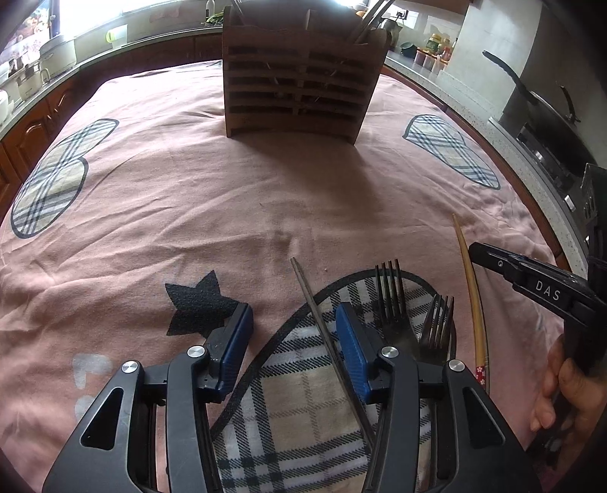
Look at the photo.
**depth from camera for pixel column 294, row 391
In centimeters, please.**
Looks like 10.6 cm.

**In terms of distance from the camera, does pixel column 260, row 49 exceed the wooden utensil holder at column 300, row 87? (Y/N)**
N.

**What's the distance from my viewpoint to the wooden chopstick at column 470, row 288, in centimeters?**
15.2 cm or so.

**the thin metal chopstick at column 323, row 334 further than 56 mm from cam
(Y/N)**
Y.

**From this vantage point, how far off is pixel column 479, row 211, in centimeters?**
About 21.1 cm.

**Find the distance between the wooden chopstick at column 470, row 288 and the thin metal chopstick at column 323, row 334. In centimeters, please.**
approx 13.6 cm

